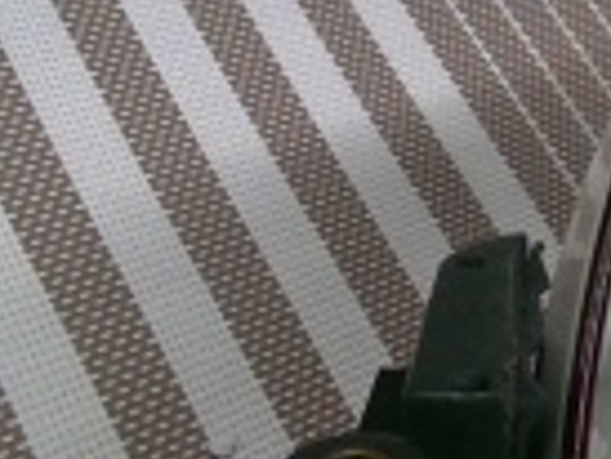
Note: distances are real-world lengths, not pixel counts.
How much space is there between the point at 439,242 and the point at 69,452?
7.4 centimetres

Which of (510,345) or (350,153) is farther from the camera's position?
(350,153)

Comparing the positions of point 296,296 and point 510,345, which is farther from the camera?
point 296,296

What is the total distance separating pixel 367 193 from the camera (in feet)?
0.616

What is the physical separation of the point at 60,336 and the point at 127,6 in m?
0.069

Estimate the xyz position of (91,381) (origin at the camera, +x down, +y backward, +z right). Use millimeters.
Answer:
(23, -158, -31)

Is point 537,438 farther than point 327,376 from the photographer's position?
No

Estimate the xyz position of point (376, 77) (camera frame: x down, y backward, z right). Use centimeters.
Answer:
(-3.1, -20.3, 1.5)

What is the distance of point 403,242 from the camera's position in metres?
0.184

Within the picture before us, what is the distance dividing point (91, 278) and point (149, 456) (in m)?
0.031

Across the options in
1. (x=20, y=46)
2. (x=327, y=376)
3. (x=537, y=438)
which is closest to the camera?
(x=537, y=438)

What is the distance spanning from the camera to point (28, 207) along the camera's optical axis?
0.563ft

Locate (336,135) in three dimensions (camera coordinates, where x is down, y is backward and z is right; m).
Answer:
(-0.018, -0.193, 0.007)

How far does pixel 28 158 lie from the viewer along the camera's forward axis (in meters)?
0.176

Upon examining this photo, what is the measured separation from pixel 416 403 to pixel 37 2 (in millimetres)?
141

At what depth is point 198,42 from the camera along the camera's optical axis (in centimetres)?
19.7

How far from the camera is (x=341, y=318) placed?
173mm

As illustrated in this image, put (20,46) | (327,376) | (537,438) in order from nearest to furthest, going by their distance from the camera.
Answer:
(537,438) < (327,376) < (20,46)

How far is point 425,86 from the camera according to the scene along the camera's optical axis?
20.5cm

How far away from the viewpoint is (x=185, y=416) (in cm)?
15.8

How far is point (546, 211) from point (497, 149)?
0.017 m

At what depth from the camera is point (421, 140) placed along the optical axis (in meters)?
0.198

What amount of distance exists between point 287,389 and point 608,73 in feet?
0.370
